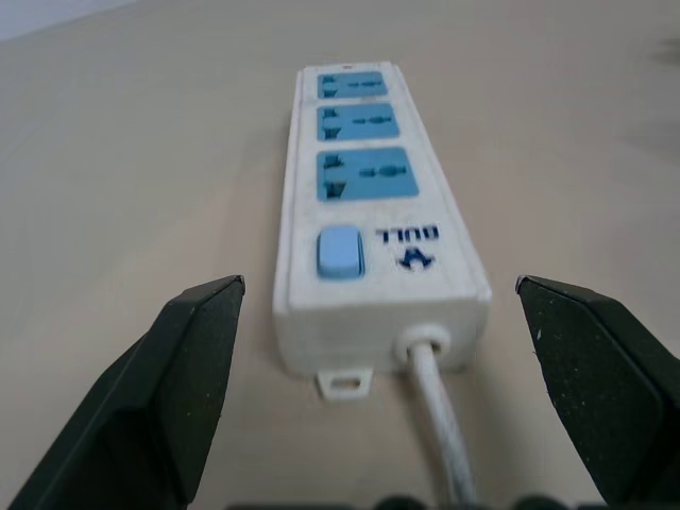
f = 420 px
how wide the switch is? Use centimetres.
About 1.2 centimetres
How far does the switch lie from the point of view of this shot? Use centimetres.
About 11.2 centimetres
